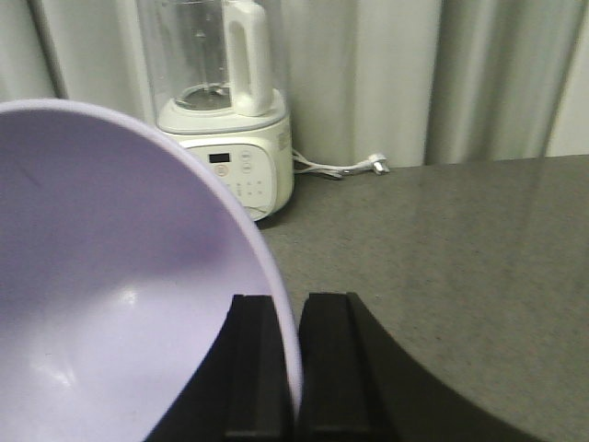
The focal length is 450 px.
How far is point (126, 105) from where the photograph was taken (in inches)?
31.37

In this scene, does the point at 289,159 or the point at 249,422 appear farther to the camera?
the point at 289,159

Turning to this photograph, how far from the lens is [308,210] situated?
743 mm

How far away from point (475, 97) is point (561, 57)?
151 mm

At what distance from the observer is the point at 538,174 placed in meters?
0.804

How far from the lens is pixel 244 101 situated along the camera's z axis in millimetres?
648

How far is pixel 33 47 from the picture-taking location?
28.95 inches

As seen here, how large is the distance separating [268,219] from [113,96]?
13.58 inches

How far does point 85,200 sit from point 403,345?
0.425m

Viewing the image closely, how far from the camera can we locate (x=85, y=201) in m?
0.151

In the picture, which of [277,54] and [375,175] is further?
[375,175]

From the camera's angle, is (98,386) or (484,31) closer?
(98,386)

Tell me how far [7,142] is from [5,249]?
0.044 m

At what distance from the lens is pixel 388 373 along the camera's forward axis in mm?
79

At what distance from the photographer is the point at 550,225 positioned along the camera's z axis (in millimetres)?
677

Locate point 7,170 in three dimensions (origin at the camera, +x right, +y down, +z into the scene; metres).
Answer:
(-0.087, -0.011, 0.138)

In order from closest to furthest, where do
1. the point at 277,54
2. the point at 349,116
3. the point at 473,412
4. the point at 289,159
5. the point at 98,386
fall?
the point at 473,412 → the point at 98,386 → the point at 277,54 → the point at 289,159 → the point at 349,116

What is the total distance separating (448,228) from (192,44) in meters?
0.453

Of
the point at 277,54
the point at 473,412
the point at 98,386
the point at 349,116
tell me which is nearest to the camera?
the point at 473,412

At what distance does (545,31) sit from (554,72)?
0.237 feet

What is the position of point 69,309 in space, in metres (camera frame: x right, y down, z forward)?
(-0.082, 0.038, 0.167)

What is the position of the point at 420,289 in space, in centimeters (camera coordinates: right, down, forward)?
(15.7, 10.5, 57.4)

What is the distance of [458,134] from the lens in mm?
839
